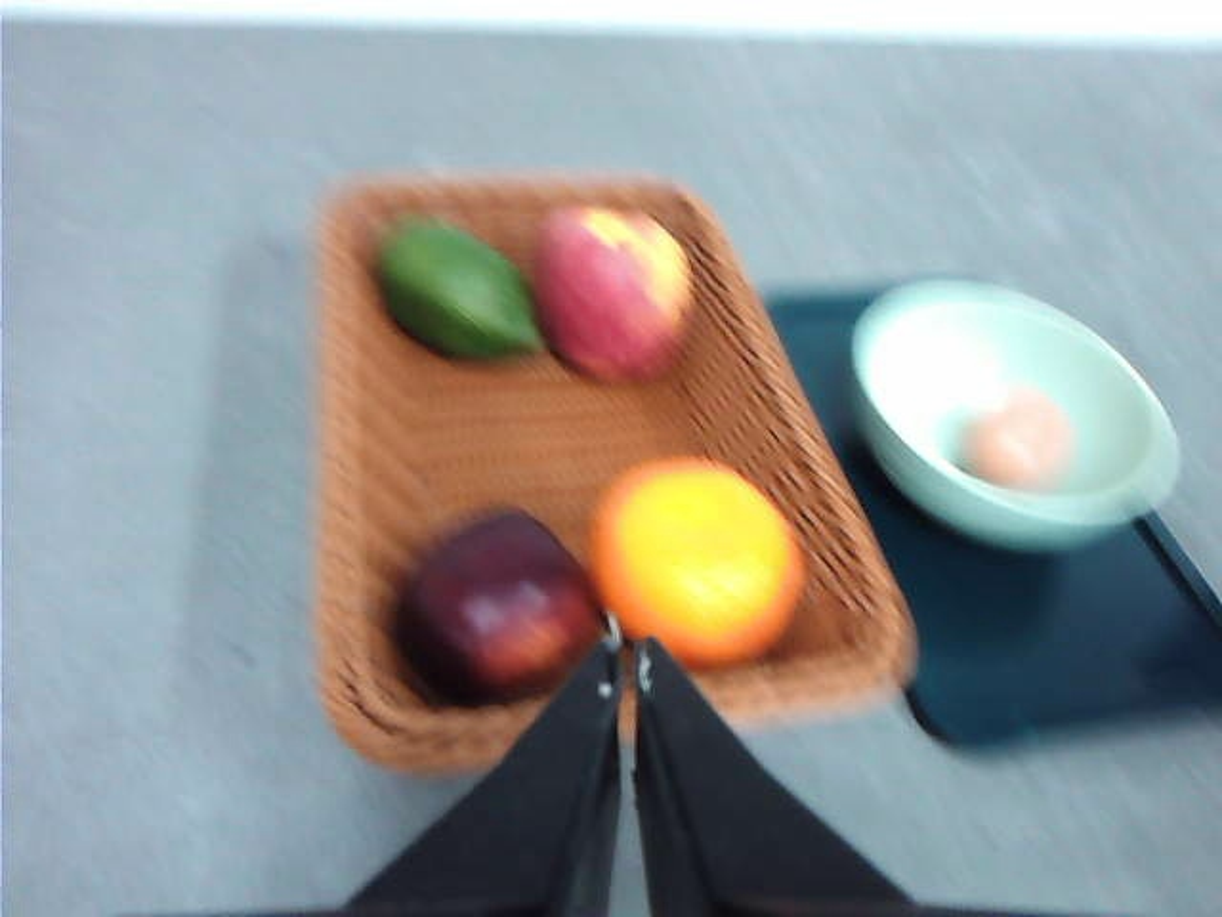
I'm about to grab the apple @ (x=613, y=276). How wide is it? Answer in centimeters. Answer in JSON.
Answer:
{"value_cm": 7.3}
